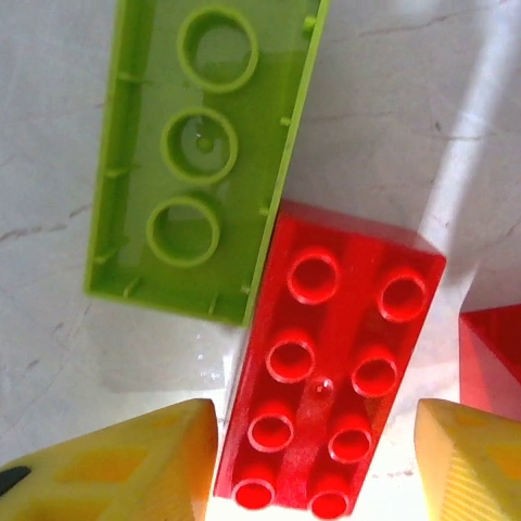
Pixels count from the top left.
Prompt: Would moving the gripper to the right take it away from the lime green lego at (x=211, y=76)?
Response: Yes

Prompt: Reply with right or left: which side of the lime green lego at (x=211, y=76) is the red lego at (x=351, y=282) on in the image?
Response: right

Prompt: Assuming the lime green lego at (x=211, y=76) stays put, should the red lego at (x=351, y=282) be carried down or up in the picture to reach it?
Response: up

